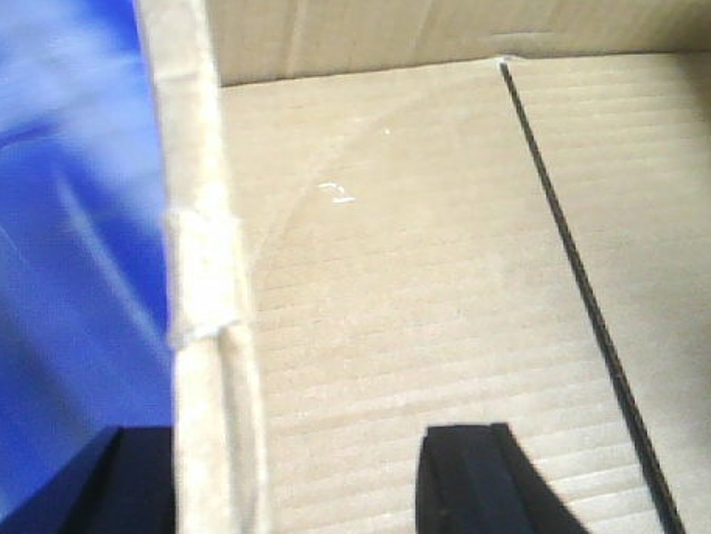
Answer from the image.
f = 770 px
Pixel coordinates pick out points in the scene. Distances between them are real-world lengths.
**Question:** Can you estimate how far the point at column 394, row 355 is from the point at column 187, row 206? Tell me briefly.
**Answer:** Around 19 cm, point to point.

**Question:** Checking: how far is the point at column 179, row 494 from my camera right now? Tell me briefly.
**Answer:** Approximately 8 cm.

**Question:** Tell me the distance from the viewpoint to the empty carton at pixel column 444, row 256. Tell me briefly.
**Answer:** Estimated at 31 cm.

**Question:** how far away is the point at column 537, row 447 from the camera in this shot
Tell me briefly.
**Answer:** Approximately 28 cm.

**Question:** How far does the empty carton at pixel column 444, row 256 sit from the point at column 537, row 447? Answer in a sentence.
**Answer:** They're about 8 cm apart.

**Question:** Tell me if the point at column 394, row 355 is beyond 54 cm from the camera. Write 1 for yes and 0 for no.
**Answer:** 0

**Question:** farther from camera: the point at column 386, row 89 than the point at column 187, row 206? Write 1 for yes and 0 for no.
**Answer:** 1

